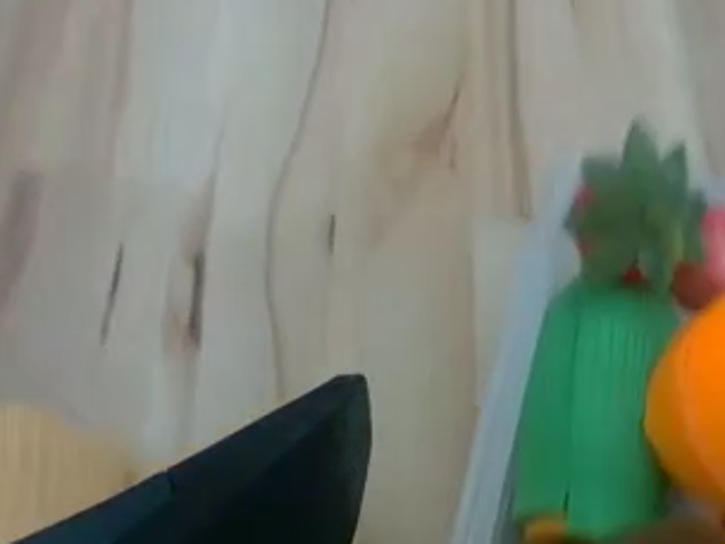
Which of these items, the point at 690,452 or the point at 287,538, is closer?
the point at 287,538

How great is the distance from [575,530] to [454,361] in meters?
0.07

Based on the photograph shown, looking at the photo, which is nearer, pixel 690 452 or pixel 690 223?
pixel 690 452

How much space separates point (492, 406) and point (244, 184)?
10.0cm

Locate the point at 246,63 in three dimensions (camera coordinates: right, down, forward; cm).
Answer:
(-3.6, -6.8, 26.7)

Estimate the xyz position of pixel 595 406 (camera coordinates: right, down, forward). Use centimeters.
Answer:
(5.3, 3.1, 17.1)

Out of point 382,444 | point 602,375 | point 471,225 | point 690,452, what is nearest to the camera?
point 690,452

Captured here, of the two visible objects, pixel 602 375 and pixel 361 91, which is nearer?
pixel 602 375

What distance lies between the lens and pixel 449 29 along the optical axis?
0.949 feet

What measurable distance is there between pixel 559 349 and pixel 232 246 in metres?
0.10

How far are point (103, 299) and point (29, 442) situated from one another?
63 mm

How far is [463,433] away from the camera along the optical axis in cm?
21.7

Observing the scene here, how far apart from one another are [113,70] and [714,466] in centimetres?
20.8

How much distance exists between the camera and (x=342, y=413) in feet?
0.31

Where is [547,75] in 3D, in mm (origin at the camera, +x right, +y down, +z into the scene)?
(70, -75, 286)

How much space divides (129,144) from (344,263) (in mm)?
72

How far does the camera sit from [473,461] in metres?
0.21

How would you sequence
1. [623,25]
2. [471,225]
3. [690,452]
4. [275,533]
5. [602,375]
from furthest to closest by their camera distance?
[623,25] → [471,225] → [602,375] → [690,452] → [275,533]

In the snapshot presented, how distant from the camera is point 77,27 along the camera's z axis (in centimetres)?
26.3

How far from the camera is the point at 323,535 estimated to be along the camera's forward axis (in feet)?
0.30

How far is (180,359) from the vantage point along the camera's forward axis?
217 mm

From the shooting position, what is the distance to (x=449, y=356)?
0.23 m

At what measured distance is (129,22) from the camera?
0.27 meters
